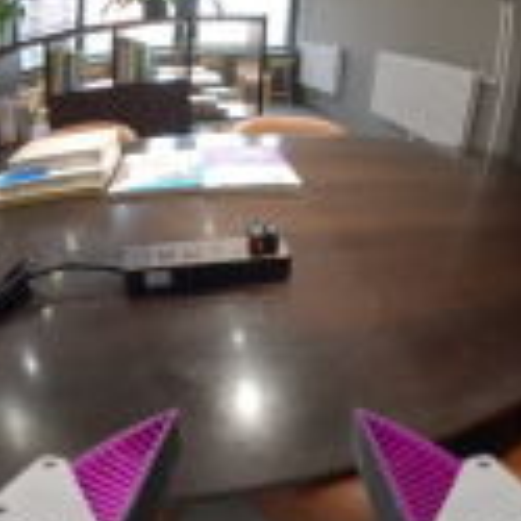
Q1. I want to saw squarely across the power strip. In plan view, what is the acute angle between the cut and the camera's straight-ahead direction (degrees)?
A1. about 14°

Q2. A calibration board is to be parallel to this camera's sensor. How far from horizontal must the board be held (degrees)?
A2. about 55°

